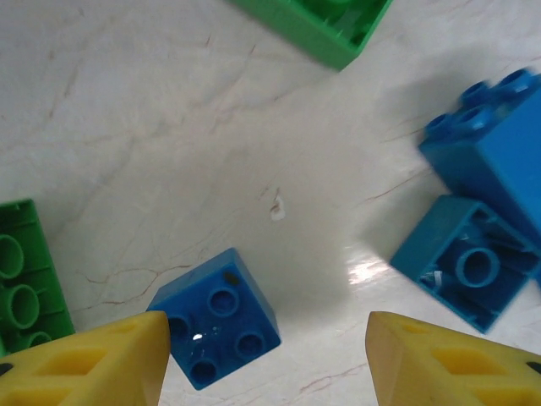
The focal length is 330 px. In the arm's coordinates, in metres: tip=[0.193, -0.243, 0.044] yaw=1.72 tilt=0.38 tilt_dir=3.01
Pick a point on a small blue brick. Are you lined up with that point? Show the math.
Small blue brick: pixel (215, 316)
Where the gripper would land: (265, 317)
Offset right in the image ~ -0.015 m
Offset up in the image ~ 0.001 m
Image right, in the arm's axes = (cos(yaw), sin(yaw)) = (cos(1.72), sin(1.72)) = (-0.149, 0.989)
Image up, in the arm's axes = (-sin(yaw), cos(yaw)) = (-0.989, -0.149)
Move = offset right * image right + offset up * image up = -0.015 * (-0.149, 0.989) + 0.001 * (-0.989, -0.149) = (0.001, -0.015) m
New position = tip + move = (0.193, -0.243) + (0.001, -0.015) = (0.194, -0.258) m
Distance to move = sqrt(0.001**2 + (-0.015)**2) = 0.015 m
Lined up (within 0.02 m)? 0.015 < 0.02, so yes
